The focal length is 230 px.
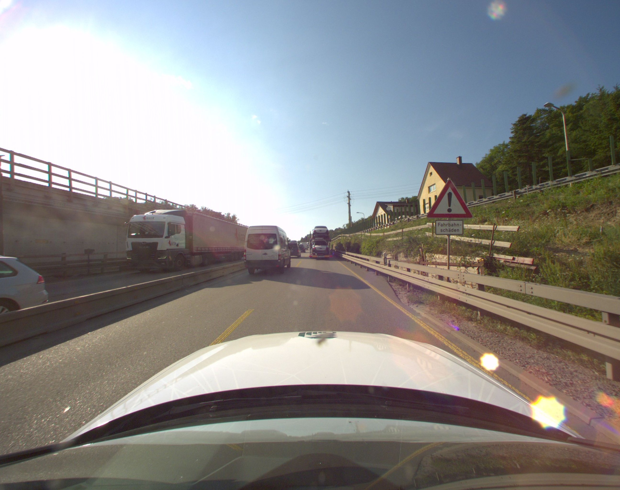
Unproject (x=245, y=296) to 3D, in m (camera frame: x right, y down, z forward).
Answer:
(-2.11, 1.60, 7.09)

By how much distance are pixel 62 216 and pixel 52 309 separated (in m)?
15.1

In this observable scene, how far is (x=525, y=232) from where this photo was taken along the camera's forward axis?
7.41 metres

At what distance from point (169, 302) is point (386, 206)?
181 ft

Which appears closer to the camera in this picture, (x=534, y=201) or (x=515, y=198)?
(x=534, y=201)

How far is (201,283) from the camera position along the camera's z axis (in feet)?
32.1

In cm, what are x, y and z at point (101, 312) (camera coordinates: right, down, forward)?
(-478, 153, 521)

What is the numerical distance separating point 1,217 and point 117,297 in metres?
4.34

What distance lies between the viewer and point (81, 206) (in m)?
15.0

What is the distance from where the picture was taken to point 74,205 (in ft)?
48.2

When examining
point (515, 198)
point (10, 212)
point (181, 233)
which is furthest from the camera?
point (181, 233)

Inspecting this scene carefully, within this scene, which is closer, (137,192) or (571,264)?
(571,264)

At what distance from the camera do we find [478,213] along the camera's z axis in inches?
569

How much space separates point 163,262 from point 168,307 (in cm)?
926

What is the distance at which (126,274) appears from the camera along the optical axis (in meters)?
13.4

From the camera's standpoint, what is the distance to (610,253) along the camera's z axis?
17.0 ft

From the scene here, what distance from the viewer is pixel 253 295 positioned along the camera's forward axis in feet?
23.4

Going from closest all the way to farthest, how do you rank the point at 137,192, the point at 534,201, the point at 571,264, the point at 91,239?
the point at 571,264, the point at 534,201, the point at 91,239, the point at 137,192

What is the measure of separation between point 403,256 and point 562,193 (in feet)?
23.6

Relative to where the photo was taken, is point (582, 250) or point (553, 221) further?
point (553, 221)

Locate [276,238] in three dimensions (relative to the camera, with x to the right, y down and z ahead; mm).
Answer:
(-1894, -246, 11492)

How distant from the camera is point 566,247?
632 centimetres

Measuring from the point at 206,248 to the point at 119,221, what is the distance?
7139 mm
